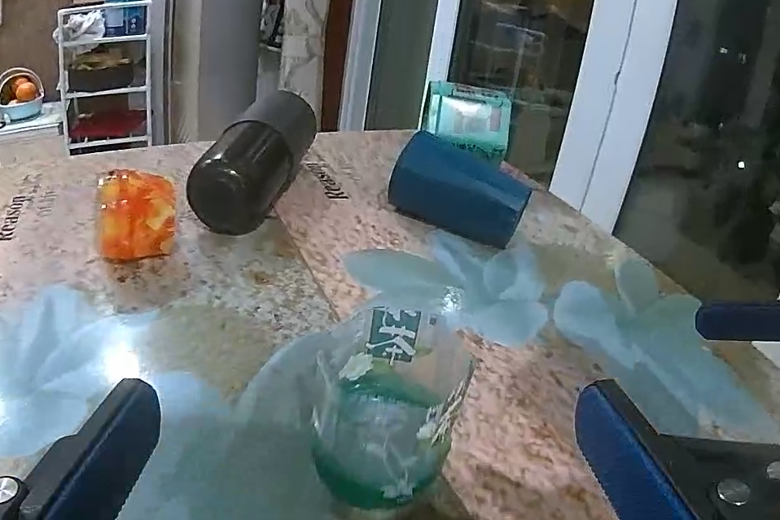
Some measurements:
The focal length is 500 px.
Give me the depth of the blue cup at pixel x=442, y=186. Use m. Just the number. 0.423
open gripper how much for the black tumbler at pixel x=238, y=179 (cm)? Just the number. 7.1
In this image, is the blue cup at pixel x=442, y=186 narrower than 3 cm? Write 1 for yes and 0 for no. 0
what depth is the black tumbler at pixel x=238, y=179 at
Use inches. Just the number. 14.4
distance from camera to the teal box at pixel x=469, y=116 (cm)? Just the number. 51.6
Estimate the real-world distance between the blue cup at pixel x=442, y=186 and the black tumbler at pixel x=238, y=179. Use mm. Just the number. 170
